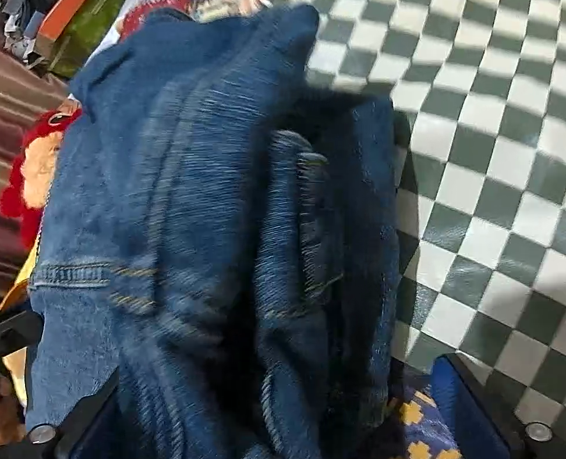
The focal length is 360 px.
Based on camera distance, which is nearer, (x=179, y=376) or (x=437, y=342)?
(x=179, y=376)

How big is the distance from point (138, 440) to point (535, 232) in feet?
0.438

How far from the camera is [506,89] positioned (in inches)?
4.23

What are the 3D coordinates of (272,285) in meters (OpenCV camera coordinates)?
(-0.003, 0.015, 0.095)

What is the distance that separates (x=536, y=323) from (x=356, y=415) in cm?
6.7

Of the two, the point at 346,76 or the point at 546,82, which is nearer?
the point at 546,82

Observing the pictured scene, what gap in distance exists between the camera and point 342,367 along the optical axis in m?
0.112

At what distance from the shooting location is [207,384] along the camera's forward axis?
87mm

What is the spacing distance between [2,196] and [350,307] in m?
0.788

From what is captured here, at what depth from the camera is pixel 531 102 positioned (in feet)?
0.333

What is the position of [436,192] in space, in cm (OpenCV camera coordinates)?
(5.4, -1.4, 11.9)

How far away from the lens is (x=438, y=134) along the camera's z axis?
0.386ft

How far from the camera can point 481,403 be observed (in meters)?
0.074

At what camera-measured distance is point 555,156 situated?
0.094 meters

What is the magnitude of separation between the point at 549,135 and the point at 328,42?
0.103 m

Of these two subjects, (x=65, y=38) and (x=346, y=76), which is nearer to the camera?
(x=346, y=76)

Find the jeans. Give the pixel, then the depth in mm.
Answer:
(200,211), 92 mm

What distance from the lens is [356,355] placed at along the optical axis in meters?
0.111
